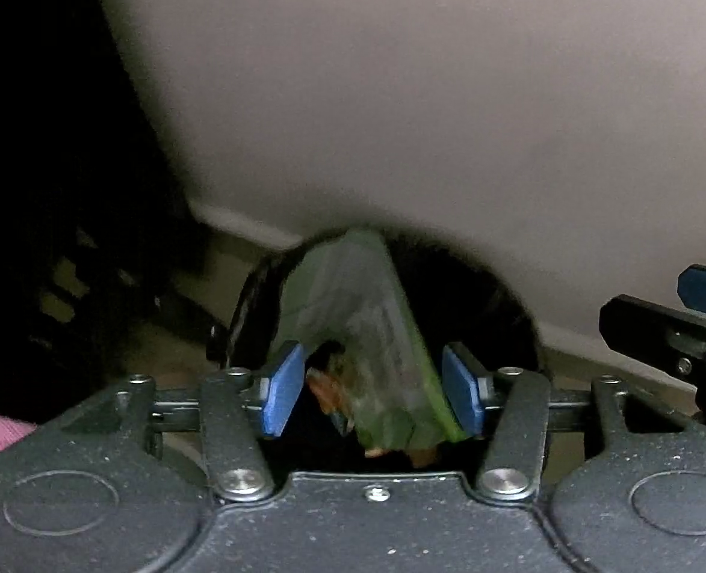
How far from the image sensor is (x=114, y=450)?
0.215 ft

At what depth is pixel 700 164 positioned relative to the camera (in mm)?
220

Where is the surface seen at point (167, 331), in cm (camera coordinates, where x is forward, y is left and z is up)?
(56.6, 24.7, -6.4)

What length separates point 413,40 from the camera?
0.241 metres

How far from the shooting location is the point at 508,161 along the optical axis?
30.4cm

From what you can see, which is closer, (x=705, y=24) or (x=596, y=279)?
(x=705, y=24)

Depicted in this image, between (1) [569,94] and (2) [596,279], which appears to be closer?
(1) [569,94]

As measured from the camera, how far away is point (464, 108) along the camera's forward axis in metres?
0.276

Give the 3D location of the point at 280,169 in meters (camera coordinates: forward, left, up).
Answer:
(0.437, 0.074, 0.116)

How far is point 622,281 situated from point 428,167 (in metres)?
0.217

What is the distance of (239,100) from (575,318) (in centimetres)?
42.2

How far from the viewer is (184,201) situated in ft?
1.894

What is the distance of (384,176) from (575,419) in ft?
1.041

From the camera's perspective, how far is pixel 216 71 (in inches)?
13.12

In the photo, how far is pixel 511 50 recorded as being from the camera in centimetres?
21.9

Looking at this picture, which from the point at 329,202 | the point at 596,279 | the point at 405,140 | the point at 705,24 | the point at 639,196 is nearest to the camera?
the point at 705,24

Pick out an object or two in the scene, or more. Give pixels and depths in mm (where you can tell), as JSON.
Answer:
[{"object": "green packet", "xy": [362, 321]}, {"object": "black bin", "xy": [476, 303], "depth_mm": 419}]

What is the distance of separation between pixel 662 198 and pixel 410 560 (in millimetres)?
317
